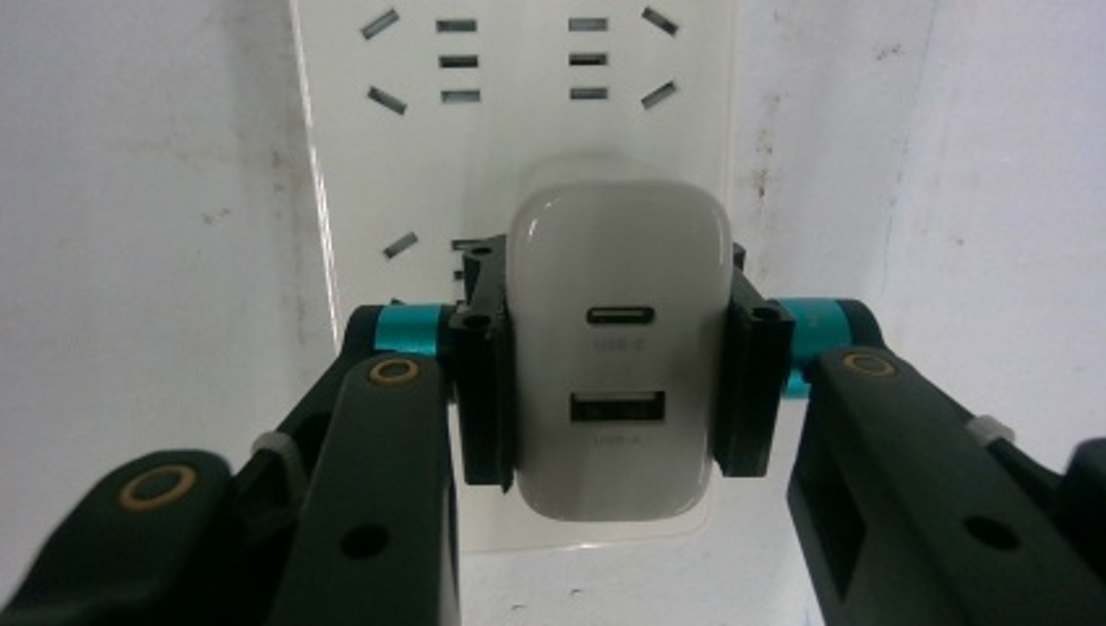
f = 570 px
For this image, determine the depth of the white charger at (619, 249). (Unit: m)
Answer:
around 0.087 m
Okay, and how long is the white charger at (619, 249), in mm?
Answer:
around 58 mm
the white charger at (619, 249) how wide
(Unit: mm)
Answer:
around 32 mm
